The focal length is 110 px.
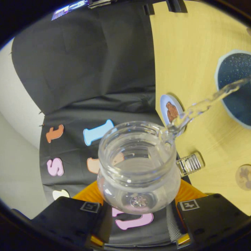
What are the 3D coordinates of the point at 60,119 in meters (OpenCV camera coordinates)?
(-0.865, -0.094, 1.353)

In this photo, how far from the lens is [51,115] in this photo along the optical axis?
1.475 m

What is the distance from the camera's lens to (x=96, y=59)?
949mm

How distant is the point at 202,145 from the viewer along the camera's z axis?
1.076 ft

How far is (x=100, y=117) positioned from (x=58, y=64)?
942mm

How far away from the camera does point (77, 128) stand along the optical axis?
114.1 centimetres

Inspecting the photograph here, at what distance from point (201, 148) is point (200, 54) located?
35.8 centimetres

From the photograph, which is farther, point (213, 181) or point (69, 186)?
point (69, 186)

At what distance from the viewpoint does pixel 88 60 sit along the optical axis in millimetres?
962

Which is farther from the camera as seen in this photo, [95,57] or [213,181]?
[95,57]

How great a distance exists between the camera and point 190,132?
0.401 meters

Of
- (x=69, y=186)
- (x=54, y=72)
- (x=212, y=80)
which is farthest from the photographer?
(x=54, y=72)

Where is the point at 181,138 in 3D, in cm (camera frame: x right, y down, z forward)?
(26.8, 7.1, 49.8)

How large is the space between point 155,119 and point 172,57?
60.2 centimetres

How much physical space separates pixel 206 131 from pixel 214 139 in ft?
0.137

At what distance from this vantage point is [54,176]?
0.901 meters

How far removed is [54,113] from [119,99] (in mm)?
1050

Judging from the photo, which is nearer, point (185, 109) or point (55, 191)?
point (185, 109)

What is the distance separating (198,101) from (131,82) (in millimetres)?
939

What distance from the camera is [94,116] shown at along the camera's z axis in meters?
1.138

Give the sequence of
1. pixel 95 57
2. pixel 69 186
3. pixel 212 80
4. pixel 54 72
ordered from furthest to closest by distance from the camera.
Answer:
pixel 54 72 → pixel 95 57 → pixel 69 186 → pixel 212 80

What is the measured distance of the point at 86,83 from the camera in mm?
1157

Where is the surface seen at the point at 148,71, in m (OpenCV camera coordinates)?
(0.206, -0.621, 0.997)
